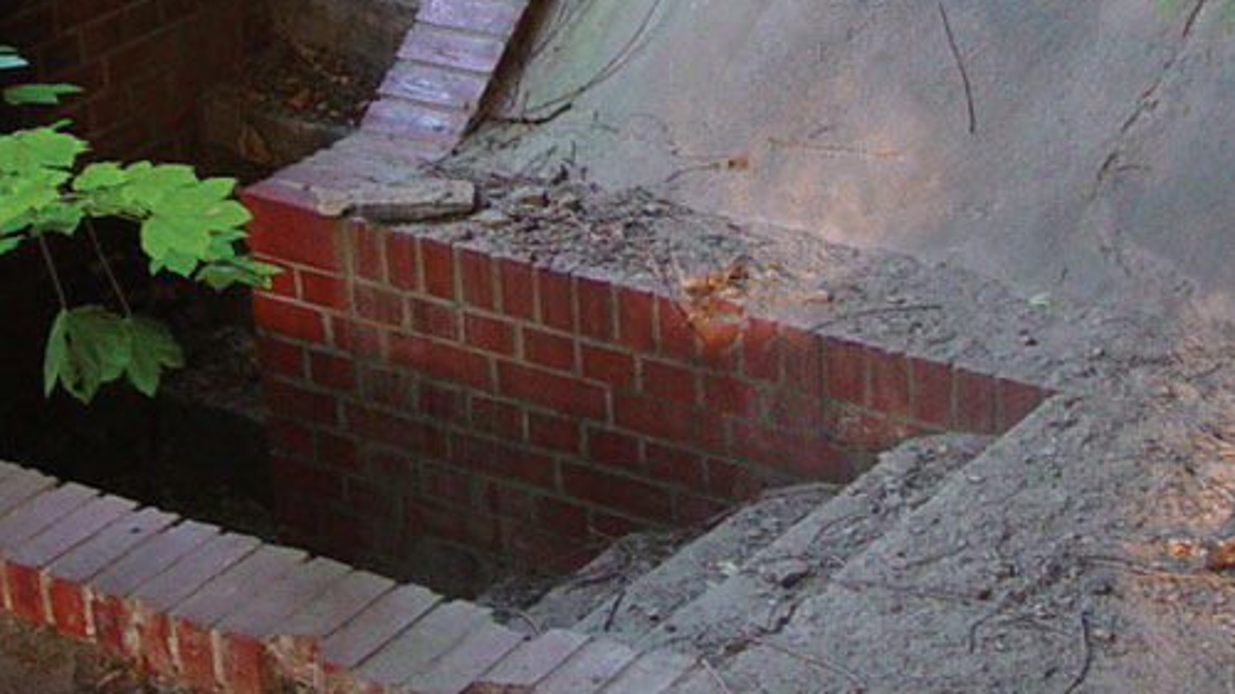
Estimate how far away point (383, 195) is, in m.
5.492
